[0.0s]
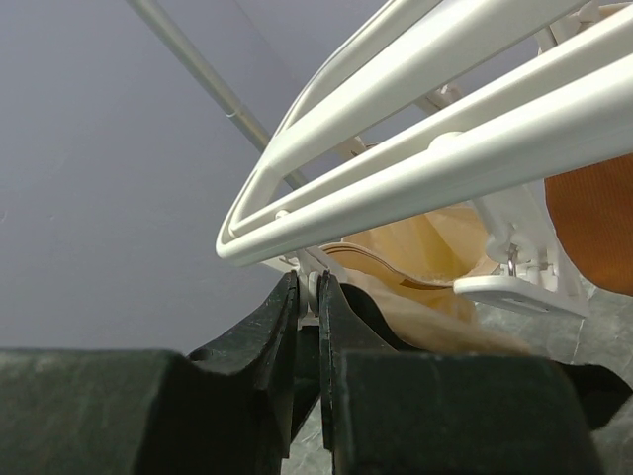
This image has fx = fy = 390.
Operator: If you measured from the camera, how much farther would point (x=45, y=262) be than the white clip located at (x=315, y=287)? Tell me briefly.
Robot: Roughly 402 millimetres.
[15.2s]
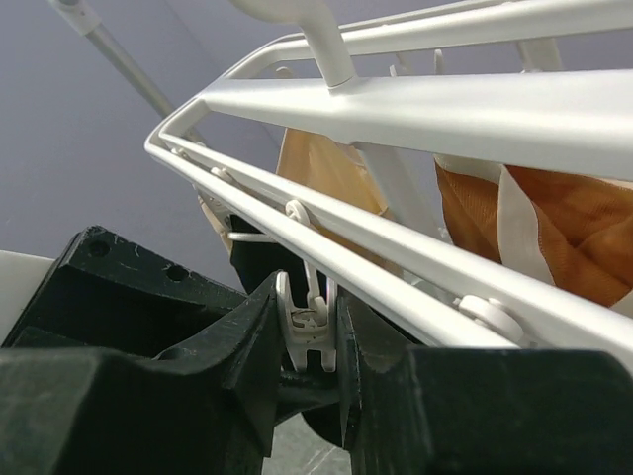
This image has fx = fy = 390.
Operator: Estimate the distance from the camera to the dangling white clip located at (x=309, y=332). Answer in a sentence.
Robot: I'd estimate 139 millimetres.
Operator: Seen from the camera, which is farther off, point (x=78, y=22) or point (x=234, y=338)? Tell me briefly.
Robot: point (x=78, y=22)
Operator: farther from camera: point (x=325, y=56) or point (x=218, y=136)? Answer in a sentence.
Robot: The more distant is point (x=218, y=136).
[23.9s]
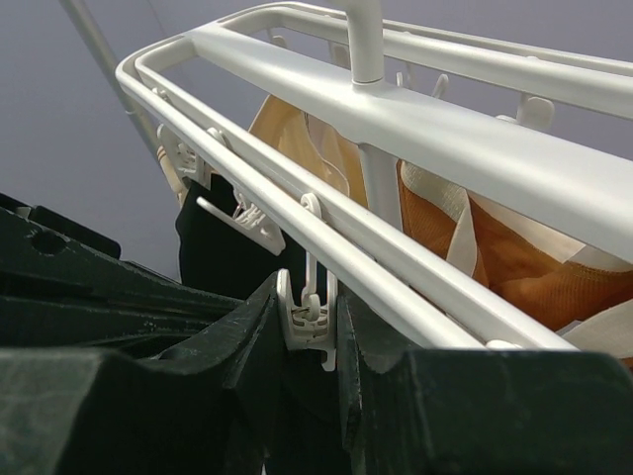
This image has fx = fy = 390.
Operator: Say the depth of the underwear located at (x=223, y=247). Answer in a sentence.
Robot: It's 234 millimetres away.
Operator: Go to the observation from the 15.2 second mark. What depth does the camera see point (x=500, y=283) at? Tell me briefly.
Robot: Somewhere near 81 millimetres.
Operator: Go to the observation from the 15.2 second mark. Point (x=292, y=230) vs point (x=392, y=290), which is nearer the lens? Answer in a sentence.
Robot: Point (x=392, y=290) is in front.
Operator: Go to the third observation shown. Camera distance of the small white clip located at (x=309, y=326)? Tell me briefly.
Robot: Somewhere near 135 millimetres.
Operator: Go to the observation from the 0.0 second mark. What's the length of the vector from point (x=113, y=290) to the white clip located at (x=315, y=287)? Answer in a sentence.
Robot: The distance is about 565 millimetres.
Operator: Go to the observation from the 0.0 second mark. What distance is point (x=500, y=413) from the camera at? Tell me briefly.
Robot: About 30 millimetres from the camera.
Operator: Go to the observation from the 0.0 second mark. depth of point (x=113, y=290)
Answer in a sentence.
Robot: Its depth is about 594 millimetres.
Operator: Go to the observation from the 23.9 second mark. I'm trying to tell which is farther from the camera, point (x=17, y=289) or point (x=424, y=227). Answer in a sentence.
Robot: Point (x=424, y=227) is the more distant one.
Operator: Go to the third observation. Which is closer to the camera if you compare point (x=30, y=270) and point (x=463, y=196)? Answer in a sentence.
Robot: It looks like point (x=30, y=270) is nearer.
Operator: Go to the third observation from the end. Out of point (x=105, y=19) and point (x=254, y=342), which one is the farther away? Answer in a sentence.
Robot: Point (x=105, y=19) lies farther out.
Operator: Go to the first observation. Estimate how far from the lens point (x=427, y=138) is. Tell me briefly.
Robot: Roughly 100 millimetres from the viewpoint.
